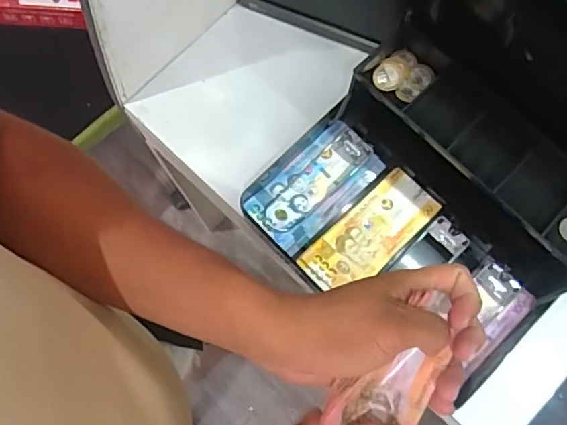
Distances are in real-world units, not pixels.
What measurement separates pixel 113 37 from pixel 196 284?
1.095 feet

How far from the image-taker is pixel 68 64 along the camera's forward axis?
1.192 metres

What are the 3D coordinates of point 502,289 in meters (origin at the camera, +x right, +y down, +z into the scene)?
(0.231, 0.081, 0.550)

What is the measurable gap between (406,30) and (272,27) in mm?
188

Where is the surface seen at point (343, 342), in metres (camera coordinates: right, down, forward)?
(0.036, 0.078, 0.313)

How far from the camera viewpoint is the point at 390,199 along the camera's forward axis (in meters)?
0.580

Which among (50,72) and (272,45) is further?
(50,72)

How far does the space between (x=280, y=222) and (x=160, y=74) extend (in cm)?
23.5

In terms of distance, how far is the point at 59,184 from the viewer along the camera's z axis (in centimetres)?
33.5

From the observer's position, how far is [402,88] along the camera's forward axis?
52.7cm

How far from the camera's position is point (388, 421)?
1.165 feet

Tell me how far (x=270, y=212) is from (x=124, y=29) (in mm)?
246

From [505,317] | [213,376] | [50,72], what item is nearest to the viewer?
[505,317]

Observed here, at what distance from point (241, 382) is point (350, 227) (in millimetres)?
850

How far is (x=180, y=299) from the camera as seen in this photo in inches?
13.15

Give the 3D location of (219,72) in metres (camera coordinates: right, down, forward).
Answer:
(-0.079, -0.172, 0.641)

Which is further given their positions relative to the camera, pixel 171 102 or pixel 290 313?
pixel 171 102

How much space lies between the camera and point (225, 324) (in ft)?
1.084

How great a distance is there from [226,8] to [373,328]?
479mm

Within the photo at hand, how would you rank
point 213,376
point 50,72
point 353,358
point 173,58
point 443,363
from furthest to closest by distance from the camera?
1. point 213,376
2. point 50,72
3. point 173,58
4. point 443,363
5. point 353,358

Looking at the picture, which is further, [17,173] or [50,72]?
[50,72]

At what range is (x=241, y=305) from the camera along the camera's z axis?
1.067 feet

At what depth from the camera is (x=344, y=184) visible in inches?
23.40
